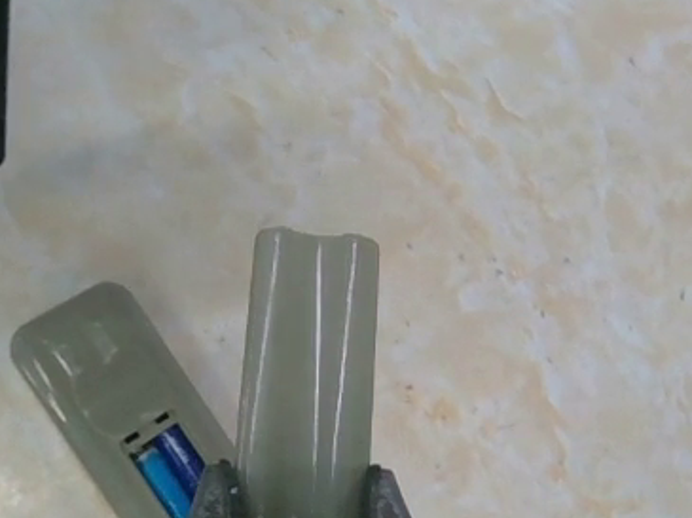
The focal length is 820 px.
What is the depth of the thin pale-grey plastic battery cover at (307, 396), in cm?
14.4
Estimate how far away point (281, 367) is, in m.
0.147
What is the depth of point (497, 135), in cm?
39.7
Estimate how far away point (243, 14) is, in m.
0.366
